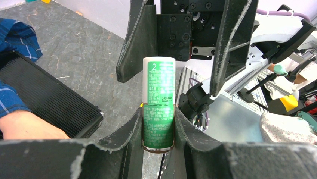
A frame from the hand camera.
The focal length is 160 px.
Looking at this picture, how long is the bottle at <158, 111>, in centimeters?

about 6.1 cm

Set the gripper width for the bottle at <158, 111>: how wide is it, in centimeters?

about 2.0 cm

